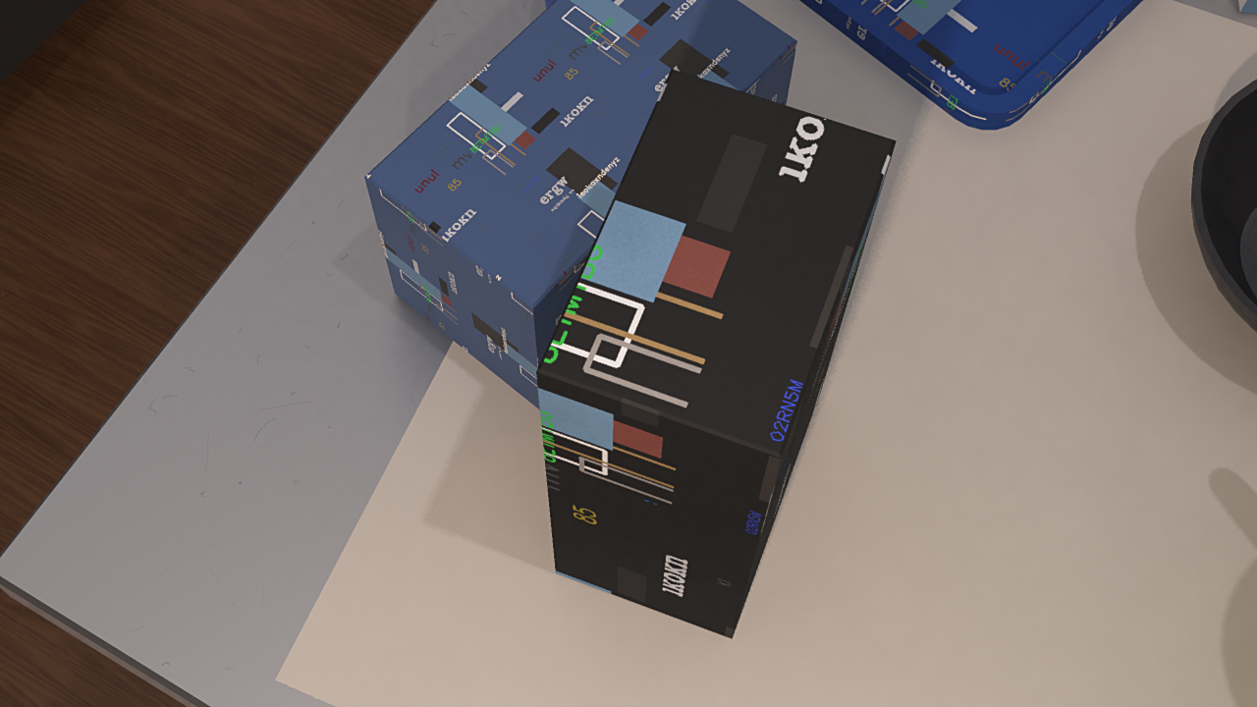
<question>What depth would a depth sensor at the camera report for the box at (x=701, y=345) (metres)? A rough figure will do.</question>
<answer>0.38 m</answer>
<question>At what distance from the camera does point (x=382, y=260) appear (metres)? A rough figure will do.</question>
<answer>0.57 m</answer>
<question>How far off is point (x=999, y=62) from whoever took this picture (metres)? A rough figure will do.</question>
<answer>0.60 m</answer>
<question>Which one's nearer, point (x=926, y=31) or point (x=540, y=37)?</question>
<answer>Point (x=540, y=37)</answer>
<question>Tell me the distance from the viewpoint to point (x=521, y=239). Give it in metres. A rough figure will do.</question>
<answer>0.48 m</answer>
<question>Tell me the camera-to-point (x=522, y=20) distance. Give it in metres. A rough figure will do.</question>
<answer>0.61 m</answer>
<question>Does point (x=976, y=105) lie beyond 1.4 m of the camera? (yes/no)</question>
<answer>No</answer>
